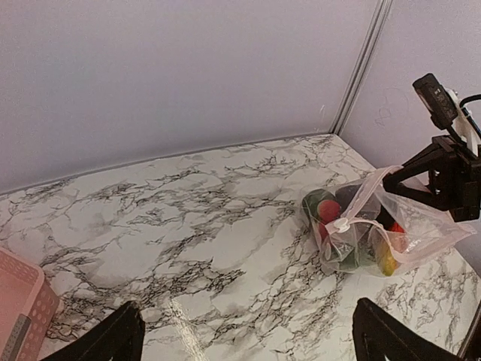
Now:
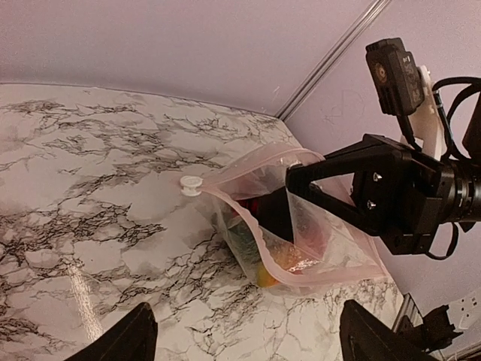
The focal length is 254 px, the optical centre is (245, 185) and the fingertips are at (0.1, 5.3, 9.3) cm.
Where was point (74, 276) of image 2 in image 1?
[175, 324]
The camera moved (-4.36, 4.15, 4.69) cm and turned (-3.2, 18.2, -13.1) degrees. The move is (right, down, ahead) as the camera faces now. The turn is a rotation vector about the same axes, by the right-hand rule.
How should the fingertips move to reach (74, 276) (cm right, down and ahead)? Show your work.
Match in image 1: (175, 324)
Lens distortion: too large to triangulate
Depth by eye ≈ 21.5 cm
Right of the camera ≈ -18.0 cm
Down from the camera ≈ 9.6 cm
Offset = (right, down, depth) - fingertips = (-18.0, 9.6, 21.5) - (0.1, 5.3, 9.3) = (-18.1, 4.3, 12.2) cm
Between the fingers? no
